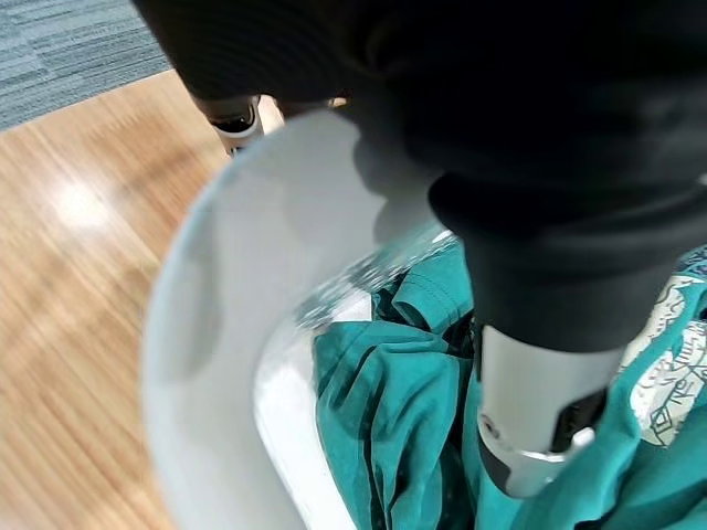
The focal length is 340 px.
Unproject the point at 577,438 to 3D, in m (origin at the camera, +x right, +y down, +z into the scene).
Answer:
(0.045, 0.032, 0.071)

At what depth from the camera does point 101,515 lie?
0.432 ft

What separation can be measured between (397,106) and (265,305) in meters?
0.046

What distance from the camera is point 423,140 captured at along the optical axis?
61mm

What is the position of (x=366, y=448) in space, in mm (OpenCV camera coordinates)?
(2, 77, 160)

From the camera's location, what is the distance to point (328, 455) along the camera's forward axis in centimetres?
15.7

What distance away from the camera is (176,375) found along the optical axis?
6.5 centimetres

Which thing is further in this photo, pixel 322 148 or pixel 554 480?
pixel 554 480

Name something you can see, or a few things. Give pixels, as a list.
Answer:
- wooden table [78,204]

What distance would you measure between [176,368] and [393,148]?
0.191ft

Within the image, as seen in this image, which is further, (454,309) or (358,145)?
(454,309)

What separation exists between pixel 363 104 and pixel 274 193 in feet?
0.075

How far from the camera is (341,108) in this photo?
2.39 inches

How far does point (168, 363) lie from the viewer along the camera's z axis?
63 mm

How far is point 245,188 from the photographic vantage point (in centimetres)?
6.3

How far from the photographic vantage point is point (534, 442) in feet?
0.237

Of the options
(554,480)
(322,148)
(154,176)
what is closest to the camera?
(322,148)

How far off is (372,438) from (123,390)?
113mm
